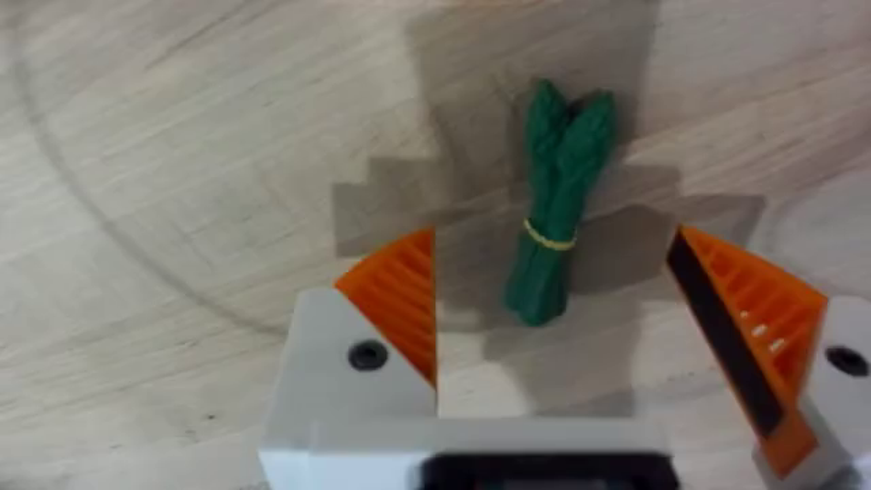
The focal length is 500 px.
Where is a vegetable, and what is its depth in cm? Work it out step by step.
Location: (557, 202)
Opposite edges: (542, 324), (574, 98)
Size in the image = sqrt((574 - 542)^2 + (324 - 98)^2) = 228 px
Real size ≈ 9.1 cm
Depth = focal length * real size / size in the image = 500 * 9.1 / 228 = 20.0 cm
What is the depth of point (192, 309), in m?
0.225
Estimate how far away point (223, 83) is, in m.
0.180
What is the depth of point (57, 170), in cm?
19.5
